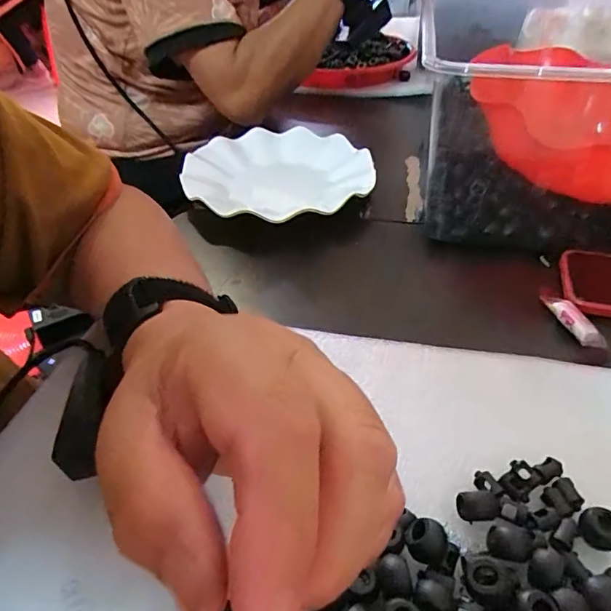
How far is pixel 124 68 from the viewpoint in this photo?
65.9 centimetres

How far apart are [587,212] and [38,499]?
0.44 meters

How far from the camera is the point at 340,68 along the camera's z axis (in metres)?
0.67

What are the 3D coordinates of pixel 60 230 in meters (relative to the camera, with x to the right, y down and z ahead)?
(-0.136, -0.041, 0.273)

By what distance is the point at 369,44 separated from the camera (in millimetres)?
701

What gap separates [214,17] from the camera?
0.54 meters

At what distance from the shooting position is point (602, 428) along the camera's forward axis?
0.28m

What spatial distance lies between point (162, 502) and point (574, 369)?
27.0 centimetres

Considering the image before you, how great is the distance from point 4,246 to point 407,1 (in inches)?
41.20

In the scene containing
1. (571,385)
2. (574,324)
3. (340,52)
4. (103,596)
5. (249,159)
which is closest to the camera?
(103,596)

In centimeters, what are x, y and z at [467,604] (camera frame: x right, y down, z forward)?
(6.6, 12.2, 20.2)

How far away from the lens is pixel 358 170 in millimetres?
484

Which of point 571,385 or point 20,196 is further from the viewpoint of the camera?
point 571,385

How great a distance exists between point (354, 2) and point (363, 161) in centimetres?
20.3

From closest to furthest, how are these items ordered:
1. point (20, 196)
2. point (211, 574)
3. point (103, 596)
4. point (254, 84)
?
point (211, 574), point (103, 596), point (20, 196), point (254, 84)

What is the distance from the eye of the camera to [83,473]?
0.22 meters

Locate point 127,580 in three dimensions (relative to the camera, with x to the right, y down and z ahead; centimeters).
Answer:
(-7.6, 11.8, 21.2)

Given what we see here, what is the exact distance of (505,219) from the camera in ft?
1.33

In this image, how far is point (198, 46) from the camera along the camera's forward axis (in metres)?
0.55

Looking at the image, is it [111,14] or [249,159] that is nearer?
[249,159]

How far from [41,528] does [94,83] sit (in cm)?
64.1

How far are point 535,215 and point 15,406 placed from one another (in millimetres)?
422

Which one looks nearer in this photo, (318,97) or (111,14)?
(111,14)
